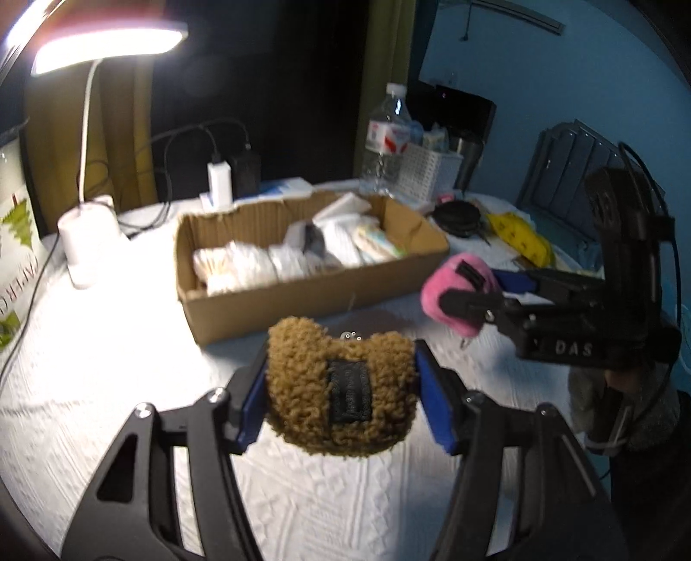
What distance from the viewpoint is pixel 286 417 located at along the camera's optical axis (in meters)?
0.081

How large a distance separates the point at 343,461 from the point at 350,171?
3.542 ft

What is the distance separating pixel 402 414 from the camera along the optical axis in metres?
0.091

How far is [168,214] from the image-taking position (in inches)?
13.77

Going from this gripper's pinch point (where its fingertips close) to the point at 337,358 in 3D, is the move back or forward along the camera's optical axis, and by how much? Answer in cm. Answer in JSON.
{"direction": "back", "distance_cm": 3.2}

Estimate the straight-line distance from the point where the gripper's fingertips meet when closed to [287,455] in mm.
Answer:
95

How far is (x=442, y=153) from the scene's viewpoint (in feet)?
1.470

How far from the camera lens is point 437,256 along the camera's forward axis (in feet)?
0.833

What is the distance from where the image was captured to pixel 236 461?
136 millimetres

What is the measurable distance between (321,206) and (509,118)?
6.720 feet

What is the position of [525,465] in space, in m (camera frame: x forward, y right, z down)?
(0.051, 0.056, 0.058)

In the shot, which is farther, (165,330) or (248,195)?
(248,195)

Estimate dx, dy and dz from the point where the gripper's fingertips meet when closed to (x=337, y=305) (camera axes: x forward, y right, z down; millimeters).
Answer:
(107, -6, -11)

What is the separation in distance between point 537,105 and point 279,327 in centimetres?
228.1

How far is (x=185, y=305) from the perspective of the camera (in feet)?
0.516

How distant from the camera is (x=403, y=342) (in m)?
0.110

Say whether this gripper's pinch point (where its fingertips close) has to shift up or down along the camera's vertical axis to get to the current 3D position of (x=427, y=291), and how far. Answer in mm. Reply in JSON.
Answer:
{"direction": "up", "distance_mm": 26}

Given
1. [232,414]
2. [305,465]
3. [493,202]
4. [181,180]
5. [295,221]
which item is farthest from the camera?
[181,180]

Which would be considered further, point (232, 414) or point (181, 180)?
point (181, 180)

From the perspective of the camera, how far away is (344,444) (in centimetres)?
8.2

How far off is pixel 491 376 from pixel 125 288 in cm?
40.1

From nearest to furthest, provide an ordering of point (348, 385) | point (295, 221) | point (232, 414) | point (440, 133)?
point (232, 414), point (348, 385), point (295, 221), point (440, 133)

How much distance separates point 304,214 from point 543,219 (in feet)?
7.035

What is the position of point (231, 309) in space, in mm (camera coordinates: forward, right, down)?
(181, -82, 23)

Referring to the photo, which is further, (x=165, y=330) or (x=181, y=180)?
(x=181, y=180)

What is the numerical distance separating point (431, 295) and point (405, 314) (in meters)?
0.097

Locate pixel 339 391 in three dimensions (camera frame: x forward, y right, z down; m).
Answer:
(0.088, -0.001, 0.040)
